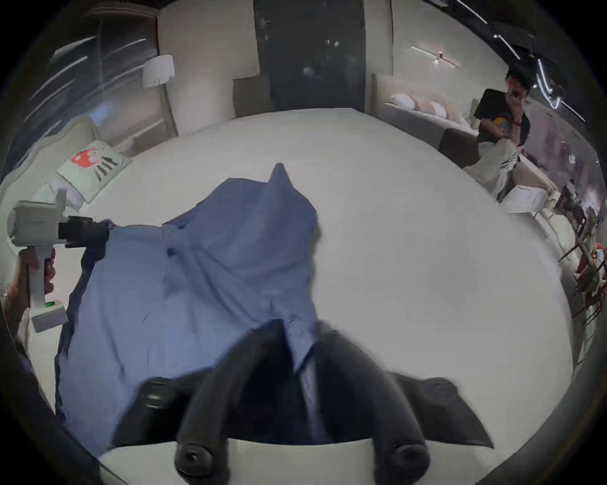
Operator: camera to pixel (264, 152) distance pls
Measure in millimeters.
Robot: 359 millimeters.
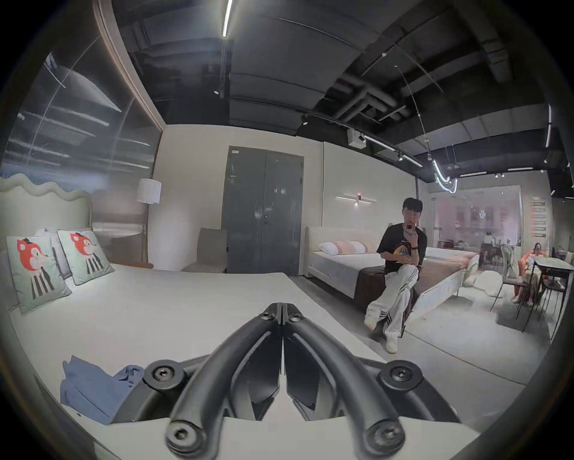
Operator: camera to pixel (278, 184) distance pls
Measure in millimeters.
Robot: 3015 millimeters.
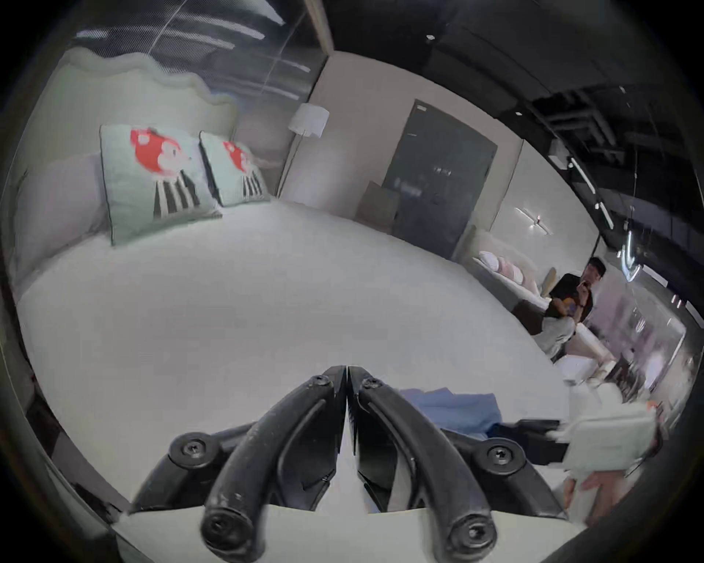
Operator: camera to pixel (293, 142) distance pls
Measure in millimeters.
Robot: 2363 millimeters.
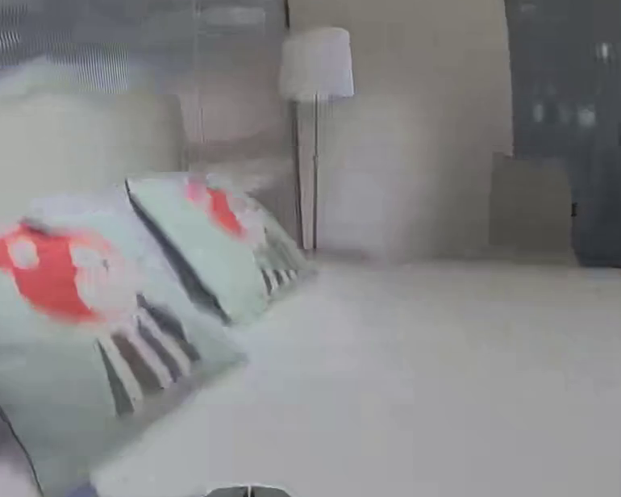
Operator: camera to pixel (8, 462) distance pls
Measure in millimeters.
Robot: 454 millimeters.
